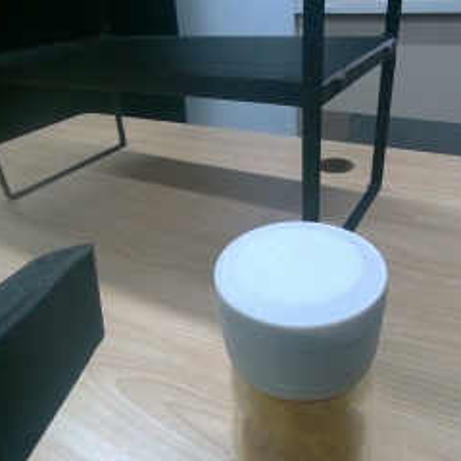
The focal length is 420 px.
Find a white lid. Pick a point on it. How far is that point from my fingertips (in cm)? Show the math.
Where the fingertips would meet: at (293, 255), depth ≈ 11.2 cm
White lid: at (302, 273), depth ≈ 13.8 cm
Forward = object depth − fingertip depth = 13.8 − 11.2 = 2.6 cm
Right of the fingertips ≈ 0.5 cm
Down from the fingertips ≈ 0.8 cm
Total distance = √(forward² + right² + down²) = √(2.6² + 0.5² + 0.8²) = 2.8 cm
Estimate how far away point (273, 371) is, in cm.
13.1
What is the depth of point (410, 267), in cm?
45.2
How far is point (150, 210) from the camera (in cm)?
59.9
